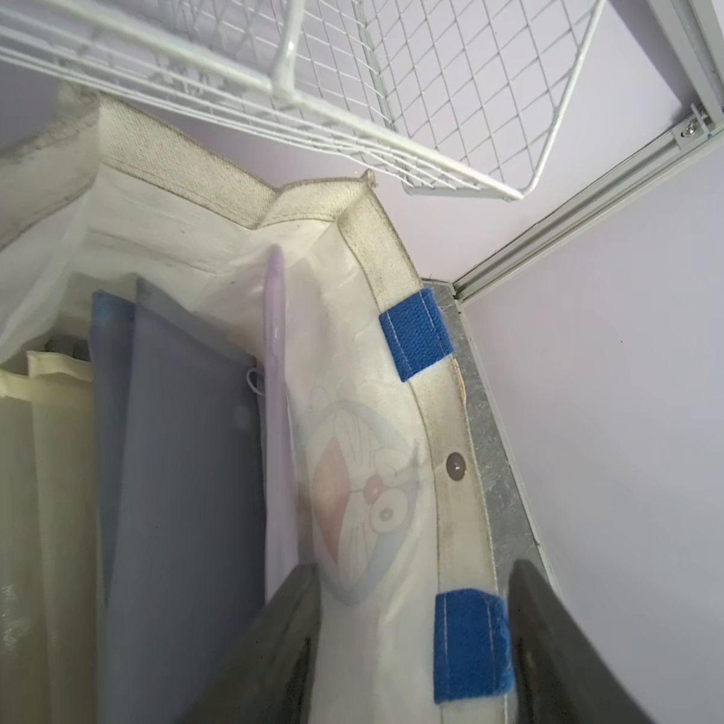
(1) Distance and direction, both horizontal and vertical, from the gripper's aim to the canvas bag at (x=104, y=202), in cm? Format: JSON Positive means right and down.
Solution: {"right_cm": -12.2, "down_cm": -6.6}
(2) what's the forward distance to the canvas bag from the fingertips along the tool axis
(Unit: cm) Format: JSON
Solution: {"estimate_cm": 11.1}
